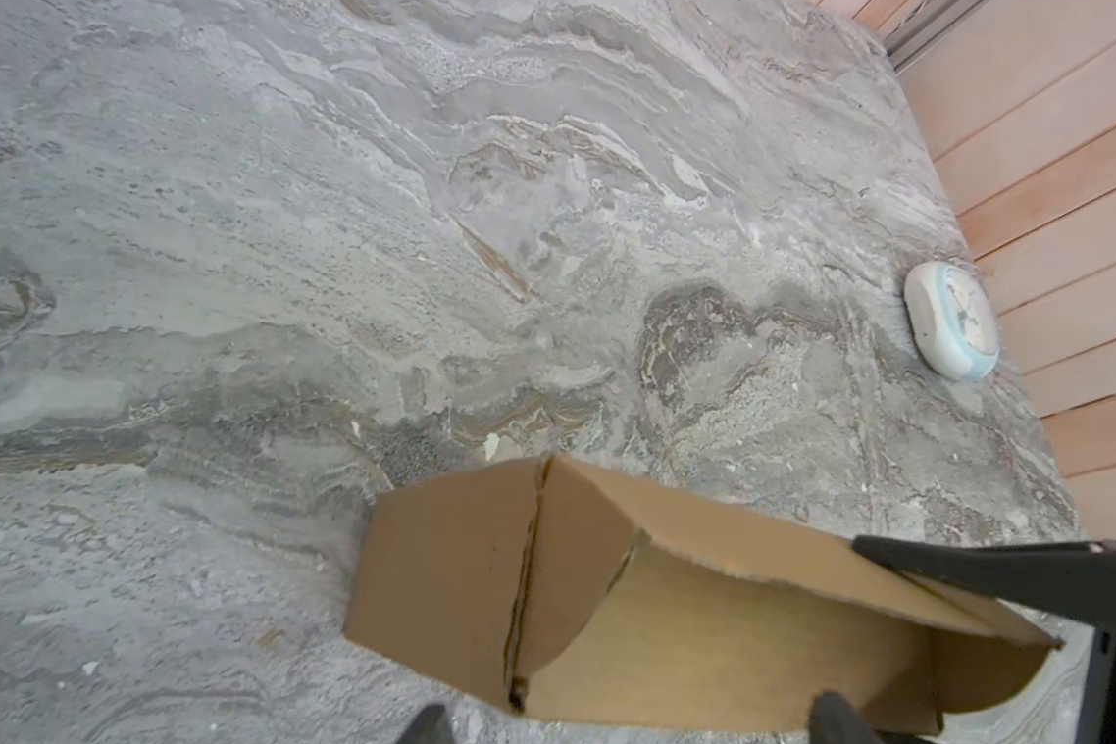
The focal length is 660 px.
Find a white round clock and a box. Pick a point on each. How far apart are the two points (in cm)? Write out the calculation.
White round clock: at (954, 324), depth ≈ 57.3 cm
Box: at (587, 594), depth ≈ 12.2 cm
Gap in the image plane ≈ 29.7 cm
Depth gap = 57.3 - 12.2 = 45.1 cm
Distance = sqrt(gap in the image plane^2 + depth gap^2) = sqrt(29.7^2 + 45.1^2) = 54.0 cm
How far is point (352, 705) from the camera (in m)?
0.249
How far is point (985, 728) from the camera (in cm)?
46.7
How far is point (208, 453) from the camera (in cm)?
24.9
